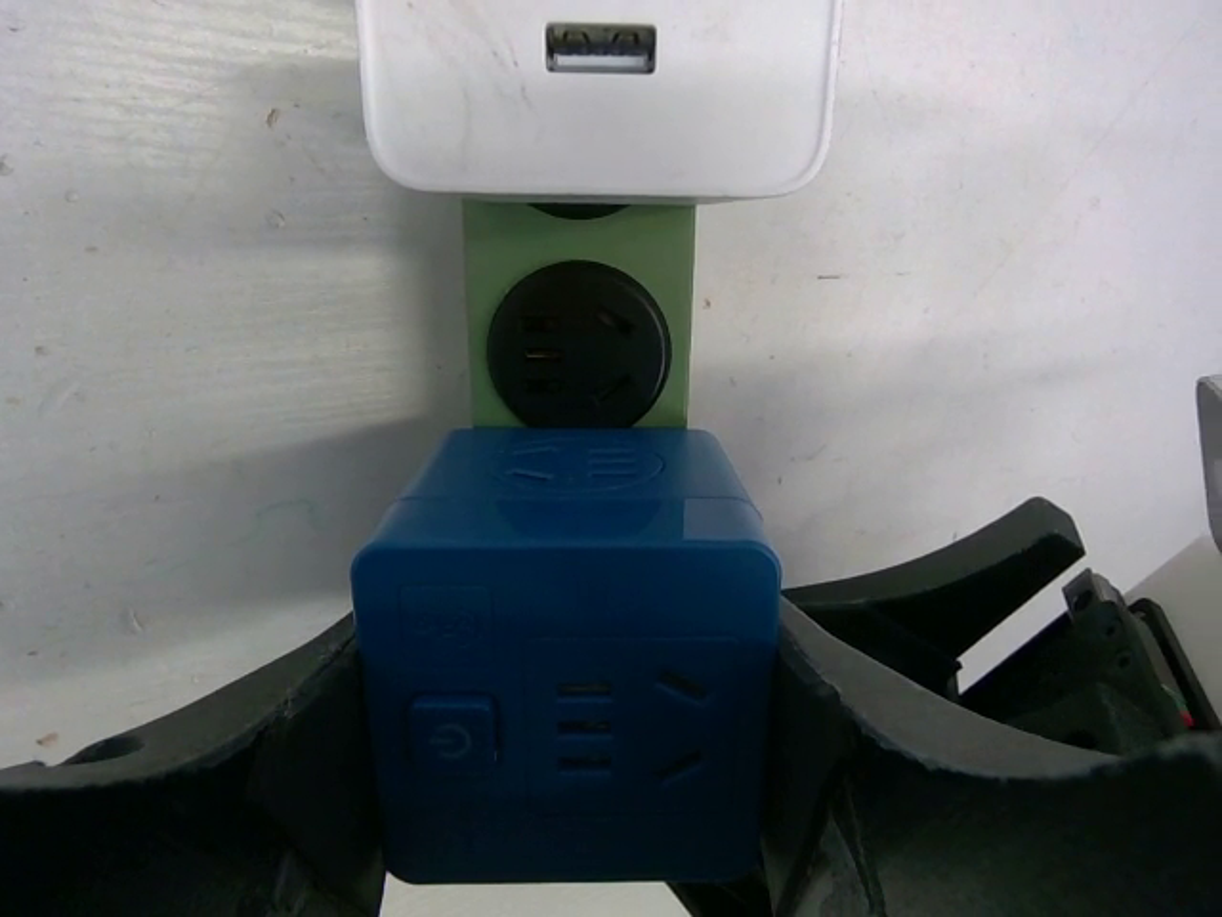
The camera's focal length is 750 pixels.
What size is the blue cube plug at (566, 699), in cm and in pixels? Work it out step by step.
Real size ≈ 7.4 cm
Opposite edges: (566, 432), (566, 879)
Size in the image = 879 - 432 = 447 px
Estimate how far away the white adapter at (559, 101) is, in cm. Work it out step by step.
Real size ≈ 6.5 cm
Opposite edges: (365, 101), (831, 101)
Size in the image = 831 - 365 = 466 px
Depth = focal length * real size / size in the image = 750 * 6.5 / 466 = 10.5 cm
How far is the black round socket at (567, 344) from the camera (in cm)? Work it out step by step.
Real size ≈ 3.5 cm
Opposite edges: (487, 344), (669, 344)
Size in the image = 669 - 487 = 182 px
Depth = focal length * real size / size in the image = 750 * 3.5 / 182 = 14.4 cm
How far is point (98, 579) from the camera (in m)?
0.15
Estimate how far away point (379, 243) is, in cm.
15.8
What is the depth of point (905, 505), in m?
0.29
